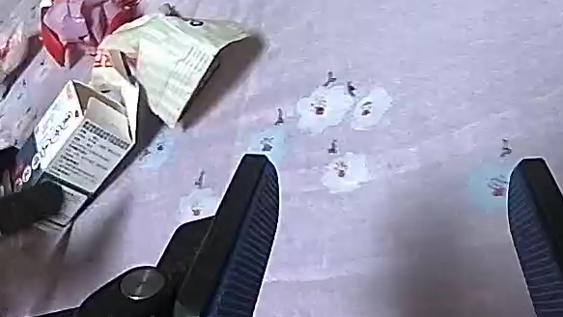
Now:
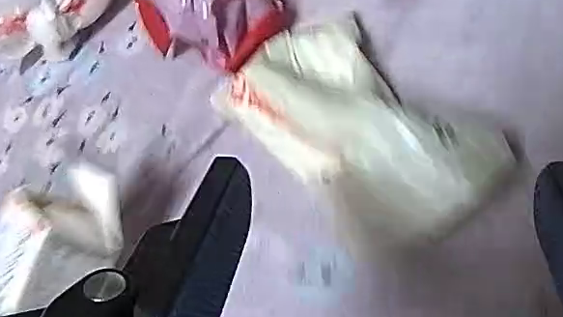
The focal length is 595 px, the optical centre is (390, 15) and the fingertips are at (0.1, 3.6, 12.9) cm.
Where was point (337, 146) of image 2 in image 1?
[154, 70]
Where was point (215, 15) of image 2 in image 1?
[84, 17]
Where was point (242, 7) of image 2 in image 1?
[102, 10]
